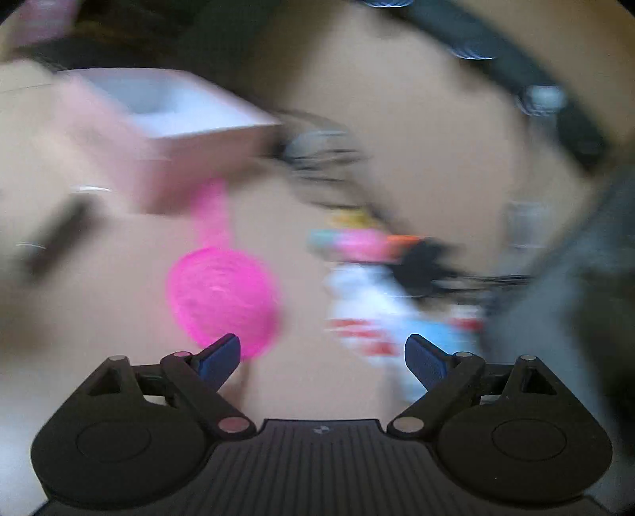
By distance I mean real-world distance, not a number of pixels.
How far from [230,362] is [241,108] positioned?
0.334 meters

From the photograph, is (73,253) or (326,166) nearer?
(73,253)

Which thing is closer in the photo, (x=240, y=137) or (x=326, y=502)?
(x=326, y=502)

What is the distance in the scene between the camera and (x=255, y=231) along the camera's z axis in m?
0.265

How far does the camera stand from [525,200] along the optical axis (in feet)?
1.147

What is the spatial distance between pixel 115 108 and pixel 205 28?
0.259 metres

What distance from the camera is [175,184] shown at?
228 mm

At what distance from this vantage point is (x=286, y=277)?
24.3 cm

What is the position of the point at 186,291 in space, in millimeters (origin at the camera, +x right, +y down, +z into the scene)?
(-88, 19, 177)

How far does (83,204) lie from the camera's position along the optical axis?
168 millimetres

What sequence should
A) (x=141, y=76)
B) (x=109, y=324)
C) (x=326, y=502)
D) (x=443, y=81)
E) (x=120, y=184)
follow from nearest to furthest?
(x=326, y=502) → (x=109, y=324) → (x=120, y=184) → (x=141, y=76) → (x=443, y=81)

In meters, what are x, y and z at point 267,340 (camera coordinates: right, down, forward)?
(-0.036, 0.051, 0.187)

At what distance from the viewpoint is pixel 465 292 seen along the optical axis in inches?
16.56

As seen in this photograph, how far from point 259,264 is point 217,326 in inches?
2.93

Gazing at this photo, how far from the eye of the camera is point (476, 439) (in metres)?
0.046

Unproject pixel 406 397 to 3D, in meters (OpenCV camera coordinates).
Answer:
(0.069, 0.108, 0.214)

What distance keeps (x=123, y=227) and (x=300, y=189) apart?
24.4cm

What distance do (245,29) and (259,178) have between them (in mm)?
220

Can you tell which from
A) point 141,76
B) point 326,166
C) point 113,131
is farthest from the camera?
point 326,166

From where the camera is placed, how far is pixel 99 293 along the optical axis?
13.7 centimetres

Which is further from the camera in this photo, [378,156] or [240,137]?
[378,156]

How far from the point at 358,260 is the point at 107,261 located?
22.2 cm

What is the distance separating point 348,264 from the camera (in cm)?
31.1
